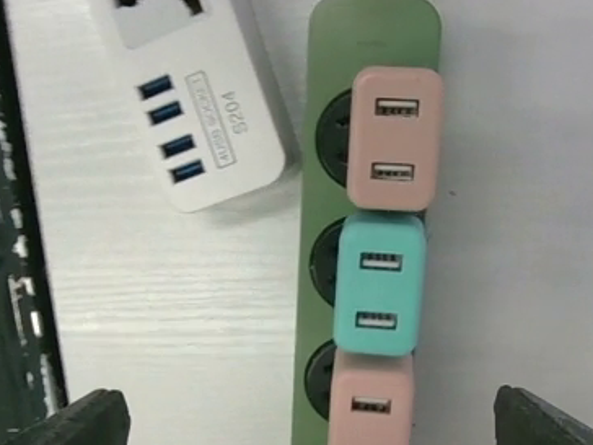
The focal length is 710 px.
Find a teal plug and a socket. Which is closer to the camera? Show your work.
Teal plug: at (382, 250), depth ≈ 20.9 cm
Socket: at (372, 30), depth ≈ 23.9 cm
Comparison: 20.9 < 23.9
Closer: teal plug
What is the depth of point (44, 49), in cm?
28.1
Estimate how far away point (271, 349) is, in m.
0.30
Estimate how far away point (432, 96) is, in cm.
19.8
